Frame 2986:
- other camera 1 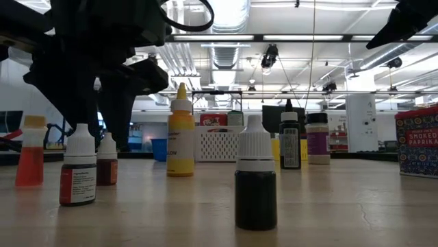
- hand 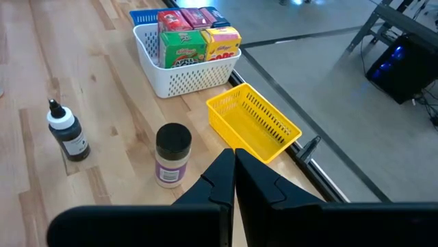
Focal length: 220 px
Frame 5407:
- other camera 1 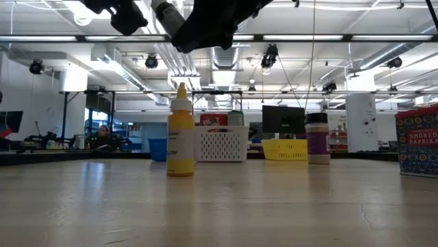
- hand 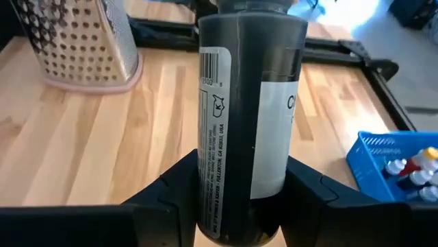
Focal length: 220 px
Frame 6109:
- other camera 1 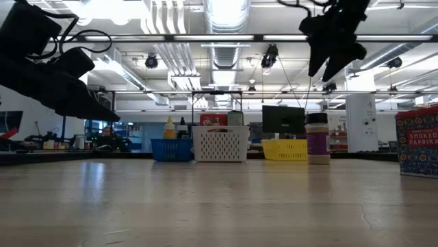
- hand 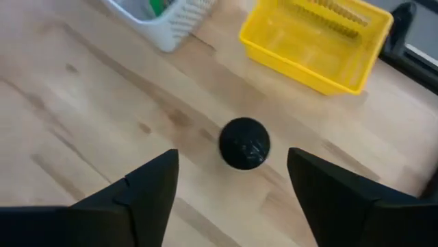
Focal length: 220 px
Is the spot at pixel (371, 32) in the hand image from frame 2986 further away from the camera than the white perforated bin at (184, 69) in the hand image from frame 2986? yes
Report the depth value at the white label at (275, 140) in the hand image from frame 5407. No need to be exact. roughly 7 cm
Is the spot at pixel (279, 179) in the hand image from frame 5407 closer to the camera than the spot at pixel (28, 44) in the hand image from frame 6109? yes
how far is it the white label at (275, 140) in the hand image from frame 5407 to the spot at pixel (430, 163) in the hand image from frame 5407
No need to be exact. roughly 37 cm
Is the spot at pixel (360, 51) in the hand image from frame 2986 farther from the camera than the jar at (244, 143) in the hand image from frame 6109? yes
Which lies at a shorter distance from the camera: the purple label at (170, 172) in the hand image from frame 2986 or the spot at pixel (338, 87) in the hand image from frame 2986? the purple label at (170, 172) in the hand image from frame 2986
